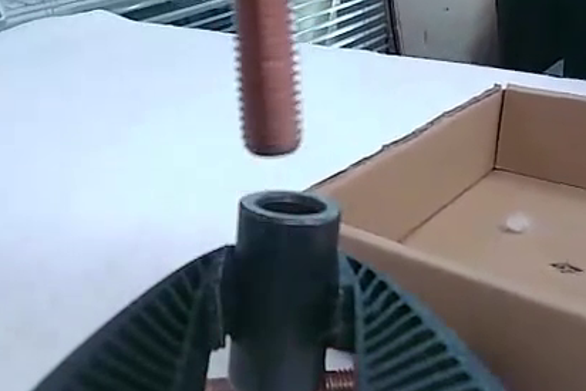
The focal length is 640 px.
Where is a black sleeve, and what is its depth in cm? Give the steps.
Pixel: (283, 253)
Edges: (234, 291), (336, 302)
Size in the image = √((336 − 234)² + (302 − 291)²) = 103 px
Real size ≈ 2.0 cm
Depth = focal length × real size / size in the image = 640 × 2.0 / 103 = 12.4 cm
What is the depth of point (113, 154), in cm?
37.1
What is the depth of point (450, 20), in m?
1.222
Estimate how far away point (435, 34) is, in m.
1.196
